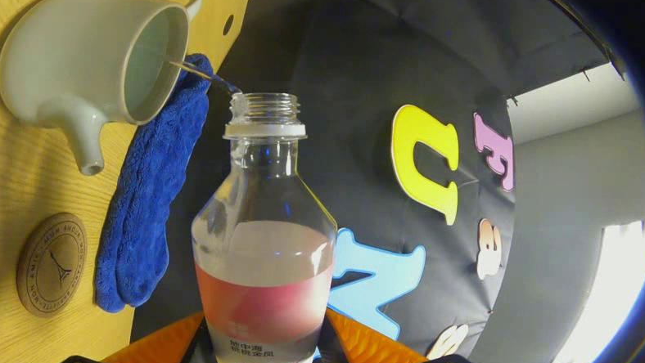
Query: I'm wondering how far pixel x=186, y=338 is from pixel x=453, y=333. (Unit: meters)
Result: About 0.999 meters.
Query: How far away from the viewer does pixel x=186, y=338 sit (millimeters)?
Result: It's 83 millimeters away.
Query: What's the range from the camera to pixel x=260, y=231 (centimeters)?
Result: Its depth is about 8.0 centimeters.
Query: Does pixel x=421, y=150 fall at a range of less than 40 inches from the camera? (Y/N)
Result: Y
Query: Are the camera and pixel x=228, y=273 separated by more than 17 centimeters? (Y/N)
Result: N
